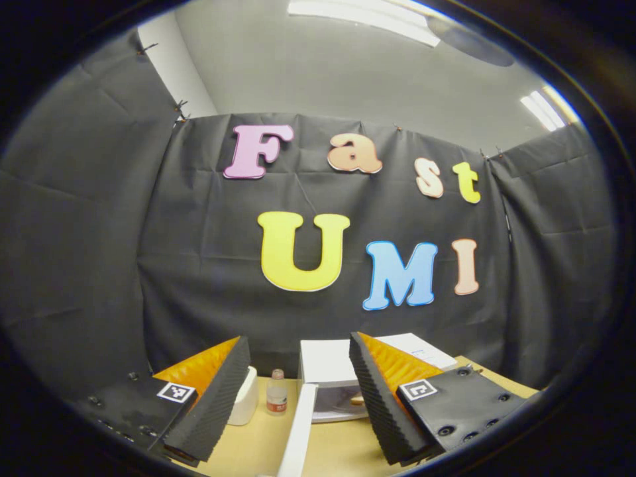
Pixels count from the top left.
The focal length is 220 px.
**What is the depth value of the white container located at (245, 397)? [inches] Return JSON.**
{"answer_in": 14.9}

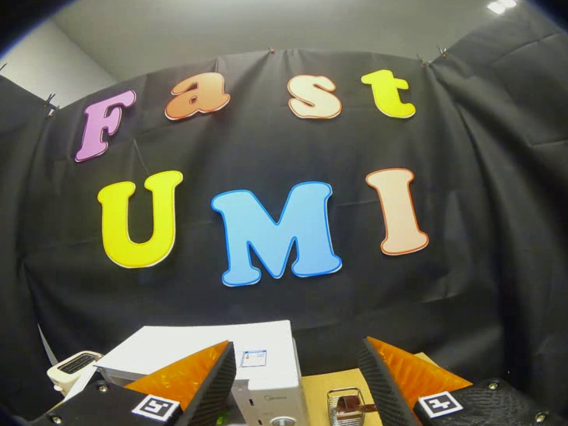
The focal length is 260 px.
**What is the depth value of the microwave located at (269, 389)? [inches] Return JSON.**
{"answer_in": 10.9}

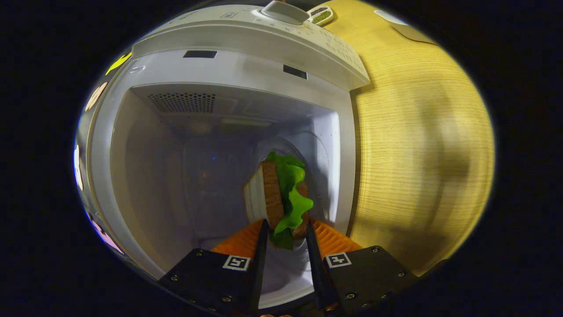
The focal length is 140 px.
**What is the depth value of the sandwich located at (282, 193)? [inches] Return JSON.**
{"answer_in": 4.9}

